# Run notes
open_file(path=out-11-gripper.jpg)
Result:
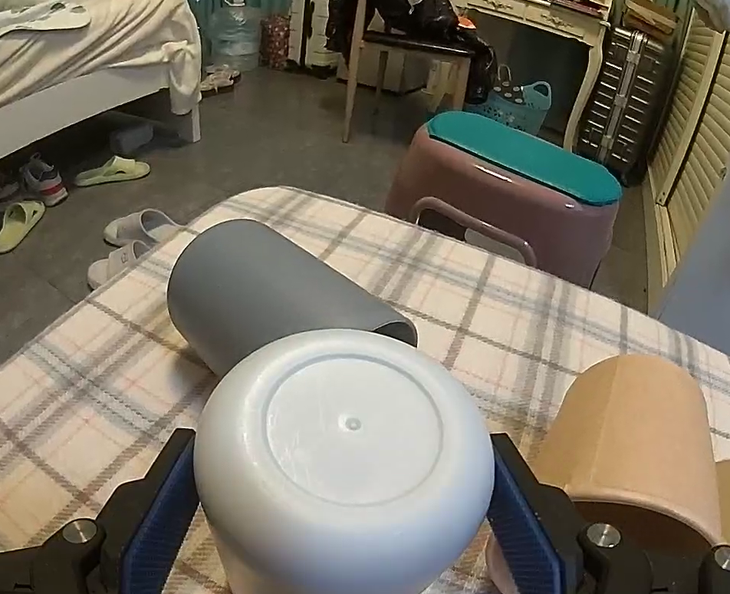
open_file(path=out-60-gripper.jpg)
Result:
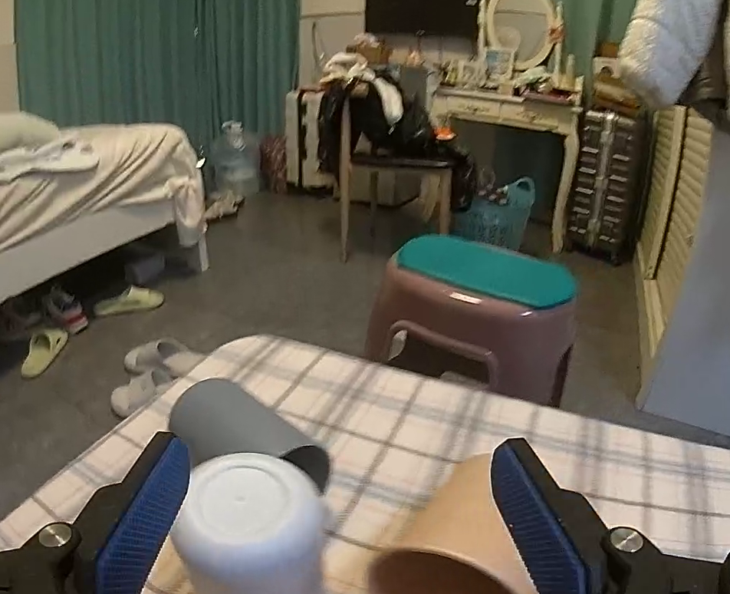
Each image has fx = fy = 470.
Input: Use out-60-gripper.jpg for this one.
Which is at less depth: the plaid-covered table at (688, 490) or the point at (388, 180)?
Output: The plaid-covered table at (688, 490)
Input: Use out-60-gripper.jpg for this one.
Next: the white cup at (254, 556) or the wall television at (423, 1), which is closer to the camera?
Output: The white cup
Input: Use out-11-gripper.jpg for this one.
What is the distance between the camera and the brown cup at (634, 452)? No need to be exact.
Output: 12 centimetres
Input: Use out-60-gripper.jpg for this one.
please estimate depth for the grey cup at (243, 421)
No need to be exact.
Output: 27 centimetres
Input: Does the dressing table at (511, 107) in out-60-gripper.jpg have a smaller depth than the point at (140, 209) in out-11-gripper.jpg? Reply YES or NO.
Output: NO
